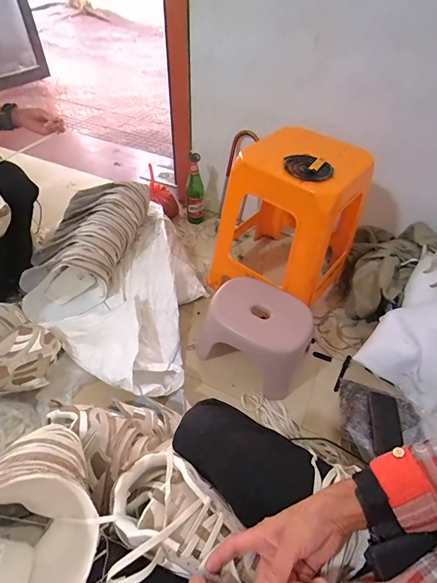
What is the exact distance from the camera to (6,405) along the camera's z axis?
816 millimetres

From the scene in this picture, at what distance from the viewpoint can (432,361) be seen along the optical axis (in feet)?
2.83

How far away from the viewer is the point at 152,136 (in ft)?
6.81

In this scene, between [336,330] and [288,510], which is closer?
[288,510]

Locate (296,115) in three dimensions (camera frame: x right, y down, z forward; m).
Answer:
(0.293, -0.664, 1.214)

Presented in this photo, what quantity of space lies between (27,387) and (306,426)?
755 mm

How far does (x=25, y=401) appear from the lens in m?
0.86

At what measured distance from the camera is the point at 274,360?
84.5 cm

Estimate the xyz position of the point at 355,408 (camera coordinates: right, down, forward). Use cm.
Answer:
(36.3, 30.9, 85.2)

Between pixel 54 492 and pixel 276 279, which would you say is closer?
pixel 54 492

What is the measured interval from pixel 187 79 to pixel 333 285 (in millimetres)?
882

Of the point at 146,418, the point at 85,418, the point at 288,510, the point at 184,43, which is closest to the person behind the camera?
the point at 288,510

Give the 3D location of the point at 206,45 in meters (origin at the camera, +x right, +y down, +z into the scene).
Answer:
(-0.039, -0.768, 1.005)

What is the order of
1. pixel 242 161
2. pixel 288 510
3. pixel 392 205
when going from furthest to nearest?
1. pixel 392 205
2. pixel 242 161
3. pixel 288 510

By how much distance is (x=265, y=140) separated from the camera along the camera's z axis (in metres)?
0.81

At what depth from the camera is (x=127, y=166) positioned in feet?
5.76

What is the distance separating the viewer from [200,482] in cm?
41.0

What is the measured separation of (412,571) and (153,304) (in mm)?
836

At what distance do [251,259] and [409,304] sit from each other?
58.2 centimetres

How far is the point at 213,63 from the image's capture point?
104.6 centimetres

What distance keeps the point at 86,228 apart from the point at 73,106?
6.370ft

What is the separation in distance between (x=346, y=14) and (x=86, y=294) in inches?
39.14

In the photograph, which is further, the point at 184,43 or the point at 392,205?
the point at 392,205
